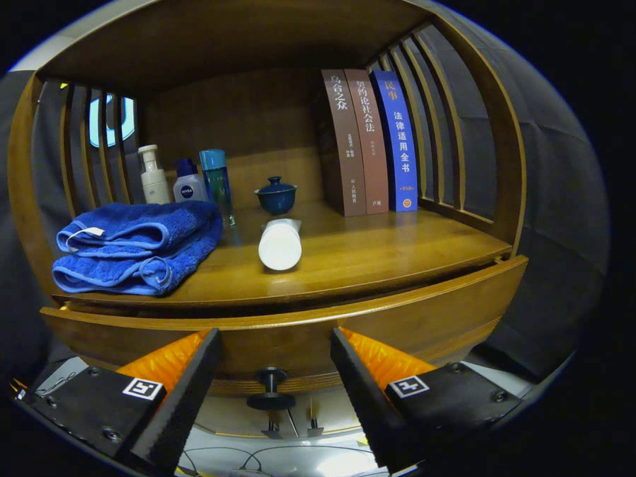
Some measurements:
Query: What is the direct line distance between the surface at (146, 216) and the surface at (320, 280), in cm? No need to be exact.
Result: 20 cm.
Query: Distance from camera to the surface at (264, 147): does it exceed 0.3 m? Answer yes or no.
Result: Yes.
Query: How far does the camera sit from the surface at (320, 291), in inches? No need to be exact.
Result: 6 in.
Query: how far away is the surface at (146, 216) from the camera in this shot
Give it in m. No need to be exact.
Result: 0.20 m.
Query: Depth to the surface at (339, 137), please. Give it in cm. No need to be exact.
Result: 30 cm.
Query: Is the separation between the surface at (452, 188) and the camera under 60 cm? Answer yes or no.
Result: Yes.
